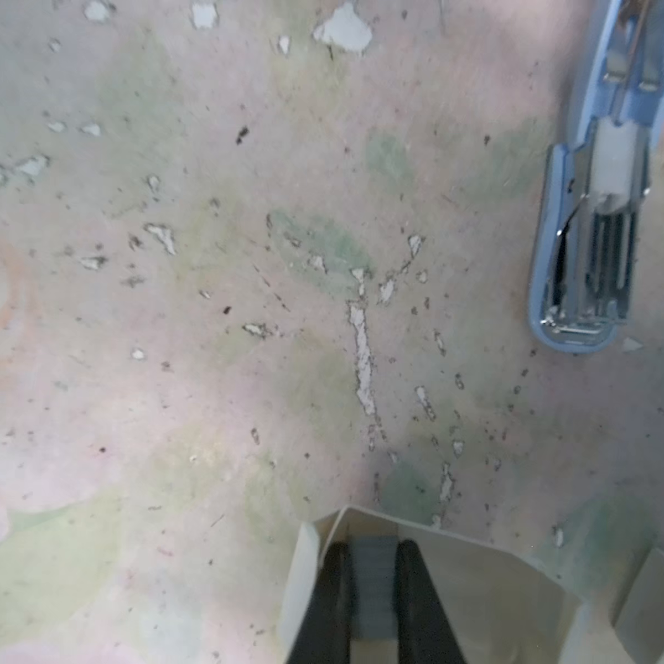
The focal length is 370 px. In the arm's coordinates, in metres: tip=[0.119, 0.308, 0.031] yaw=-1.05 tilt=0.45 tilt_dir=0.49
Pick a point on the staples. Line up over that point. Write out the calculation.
Staples: pixel (374, 598)
Going straight down, the gripper lands at: (364, 561)
Offset right in the picture ≈ 0.002 m
Offset up in the picture ≈ -0.001 m
Picture right, in the arm's axes = (cos(yaw), sin(yaw)) = (cos(-1.05), sin(-1.05)) = (0.498, -0.867)
Picture up, in the arm's axes = (-sin(yaw), cos(yaw)) = (0.867, 0.498)
Move = offset right × picture right + offset up × picture up = 0.002 × (0.498, -0.867) + (-0.001) × (0.867, 0.498) = (0.000, -0.002) m
Target = tip + move = (0.119, 0.308) + (0.000, -0.002) = (0.119, 0.306) m
Length of the move = √(0.000² + (-0.002)²) = 0.002 m
Lined up already (within 0.02 m)? 0.002 < 0.02, so yes
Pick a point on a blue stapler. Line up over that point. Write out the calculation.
Blue stapler: pixel (587, 241)
Going straight down, the gripper lands at: (364, 561)
Offset right in the picture ≈ 0.065 m
Offset up in the picture ≈ 0.078 m
Picture right, in the arm's axes = (cos(yaw), sin(yaw)) = (cos(-1.05), sin(-1.05)) = (0.498, -0.867)
Picture up, in the arm's axes = (-sin(yaw), cos(yaw)) = (0.867, 0.498)
Move = offset right × picture right + offset up × picture up = 0.065 × (0.498, -0.867) + 0.078 × (0.867, 0.498) = (0.100, -0.018) m
Target = tip + move = (0.119, 0.308) + (0.100, -0.018) = (0.219, 0.290) m
Length of the move = √(0.100² + (-0.018)²) = 0.102 m
Lined up already (within 0.02 m)? 0.102 ≥ 0.02, so no
